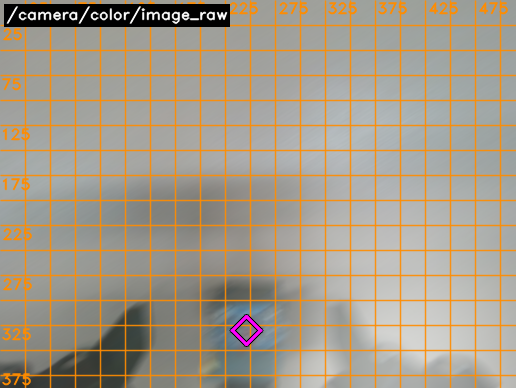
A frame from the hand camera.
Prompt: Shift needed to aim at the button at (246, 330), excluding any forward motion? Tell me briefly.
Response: It needs 0.4 centimetres right and 0.2 centimetres down.

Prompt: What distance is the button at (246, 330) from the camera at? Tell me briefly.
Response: The camera is 14.6 centimetres from the button at (246, 330).

